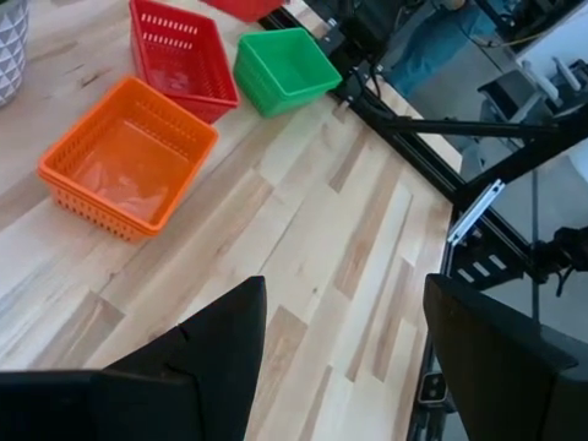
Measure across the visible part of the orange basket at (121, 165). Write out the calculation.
Physical size ≈ 15.6 cm
Edges: (86, 218), (163, 96)
Apparent size = √((163 - 86)² + (218 - 96)²) = 144 px
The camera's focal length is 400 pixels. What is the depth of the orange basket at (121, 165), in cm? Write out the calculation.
Distance from the camera = focal length × physical size / apparent size = 400 × 15.6 / 144 = 43.3 cm
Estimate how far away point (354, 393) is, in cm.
49.3
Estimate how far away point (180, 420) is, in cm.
5.4
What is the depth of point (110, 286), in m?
0.388
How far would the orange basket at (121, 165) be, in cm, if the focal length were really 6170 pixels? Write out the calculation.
Distance from the camera = focal length × physical size / apparent size = 6170 × 15.6 / 144 = 668.4 cm
